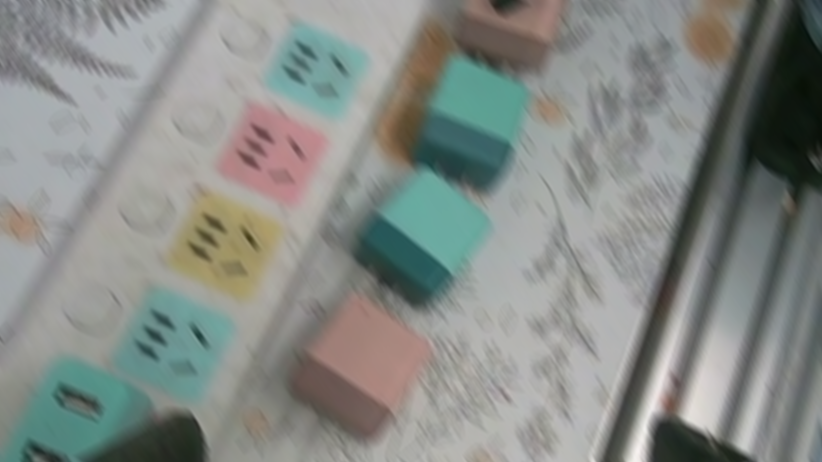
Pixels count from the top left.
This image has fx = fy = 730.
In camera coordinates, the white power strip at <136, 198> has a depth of 10.6 in.
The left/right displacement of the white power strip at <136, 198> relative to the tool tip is 4.2 in left.
